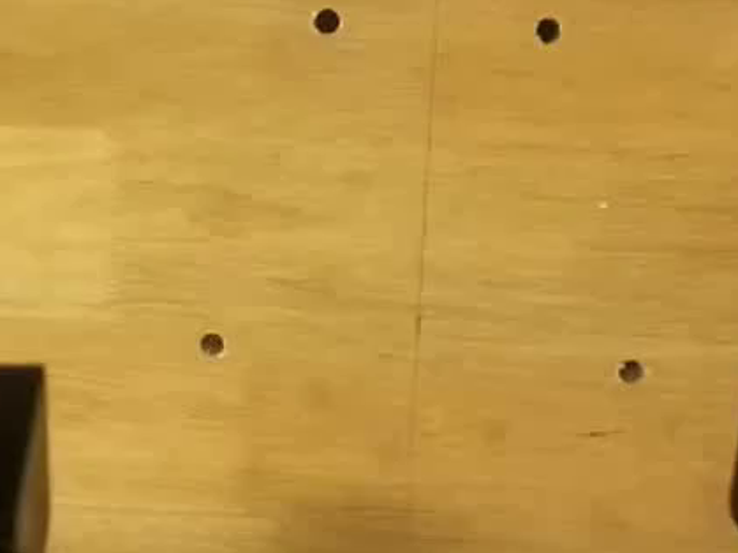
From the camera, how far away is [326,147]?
1.612ft

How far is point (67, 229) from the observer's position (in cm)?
50.0

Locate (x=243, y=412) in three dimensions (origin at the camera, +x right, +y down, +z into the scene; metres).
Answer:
(-0.050, 0.054, 0.511)

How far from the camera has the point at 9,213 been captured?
0.500 meters

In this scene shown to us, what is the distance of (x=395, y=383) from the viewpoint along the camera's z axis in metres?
0.506

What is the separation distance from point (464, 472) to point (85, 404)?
0.499ft

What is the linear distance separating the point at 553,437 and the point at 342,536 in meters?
0.091

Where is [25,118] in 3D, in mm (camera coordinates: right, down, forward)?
(-135, -62, 493)

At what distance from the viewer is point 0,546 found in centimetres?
11.1

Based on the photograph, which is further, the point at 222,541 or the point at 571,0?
the point at 222,541

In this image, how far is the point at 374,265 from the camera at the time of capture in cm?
49.9

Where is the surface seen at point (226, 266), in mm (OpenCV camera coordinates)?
(-56, -4, 501)

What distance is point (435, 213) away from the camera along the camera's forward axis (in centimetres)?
49.4

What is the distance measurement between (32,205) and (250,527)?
0.513 ft

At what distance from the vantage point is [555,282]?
49.7 centimetres

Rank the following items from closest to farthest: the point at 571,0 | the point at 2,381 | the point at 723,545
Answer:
the point at 2,381, the point at 571,0, the point at 723,545

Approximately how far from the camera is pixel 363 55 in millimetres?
485

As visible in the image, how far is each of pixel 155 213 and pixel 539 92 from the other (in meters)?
0.151

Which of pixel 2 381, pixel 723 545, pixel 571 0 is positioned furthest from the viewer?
pixel 723 545

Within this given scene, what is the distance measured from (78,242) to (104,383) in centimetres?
5.8

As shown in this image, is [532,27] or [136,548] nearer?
[532,27]

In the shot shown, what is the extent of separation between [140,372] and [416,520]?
123 millimetres
